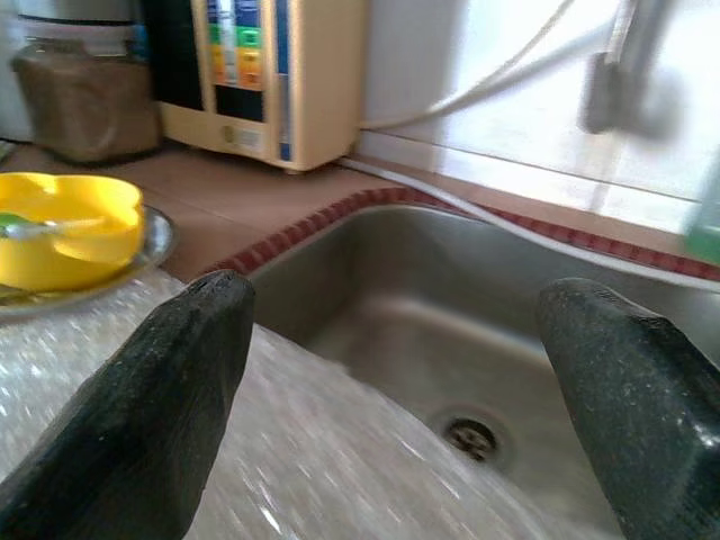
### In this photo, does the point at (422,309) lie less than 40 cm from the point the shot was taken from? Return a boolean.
false

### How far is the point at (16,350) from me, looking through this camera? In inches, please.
8.8 in

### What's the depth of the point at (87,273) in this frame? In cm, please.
25.8 cm

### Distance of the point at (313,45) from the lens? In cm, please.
44.4 cm

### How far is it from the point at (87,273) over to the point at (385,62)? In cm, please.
44.2 cm

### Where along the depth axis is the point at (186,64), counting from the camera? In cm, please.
49.7 cm

